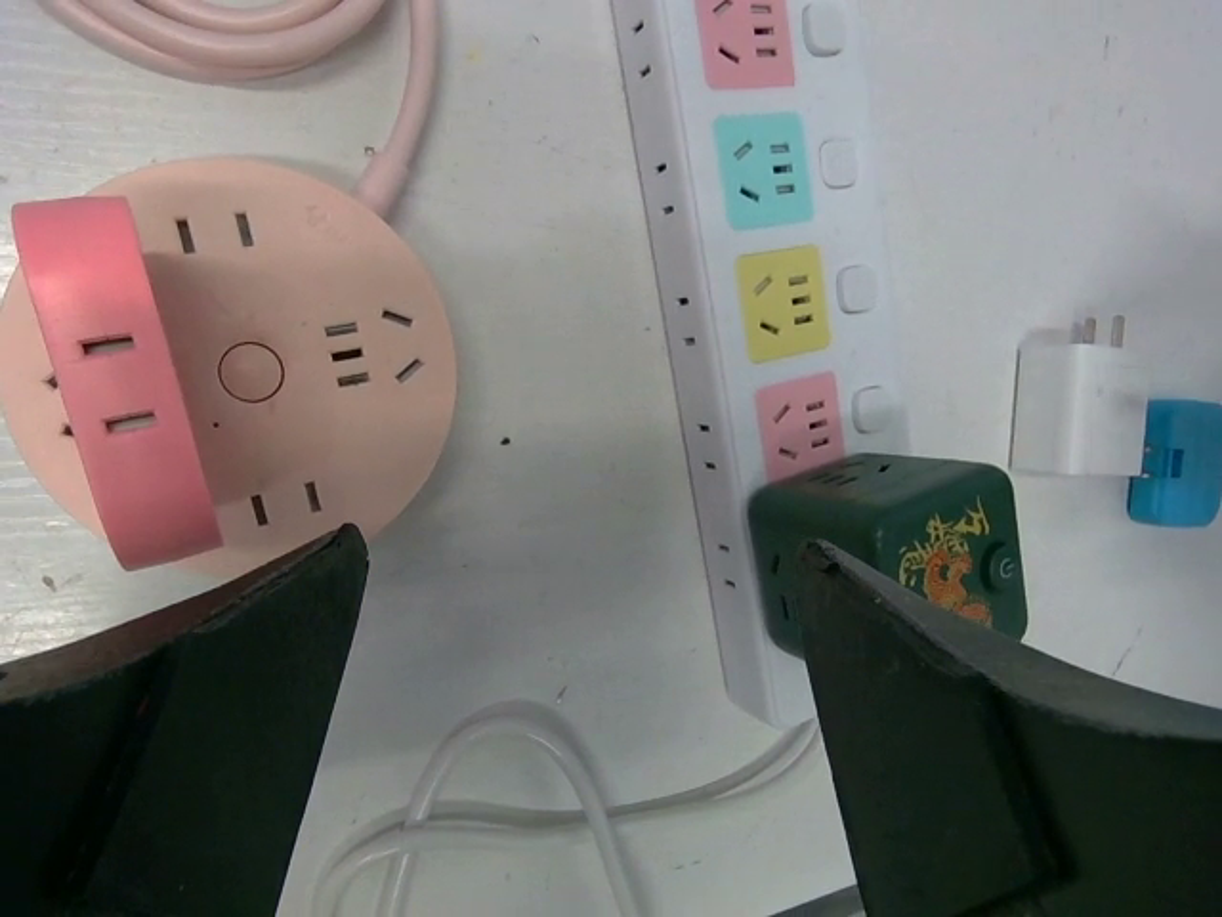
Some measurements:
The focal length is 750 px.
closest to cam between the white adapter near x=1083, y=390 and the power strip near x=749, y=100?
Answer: Looks like the power strip.
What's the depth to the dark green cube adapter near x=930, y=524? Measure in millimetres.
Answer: The depth is 197 millimetres.
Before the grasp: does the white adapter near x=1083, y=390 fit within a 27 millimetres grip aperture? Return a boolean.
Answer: false
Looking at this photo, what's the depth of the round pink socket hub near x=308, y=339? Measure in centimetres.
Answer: 18.3 centimetres or so.
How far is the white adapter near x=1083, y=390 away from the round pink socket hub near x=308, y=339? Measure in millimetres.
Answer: About 303 millimetres.
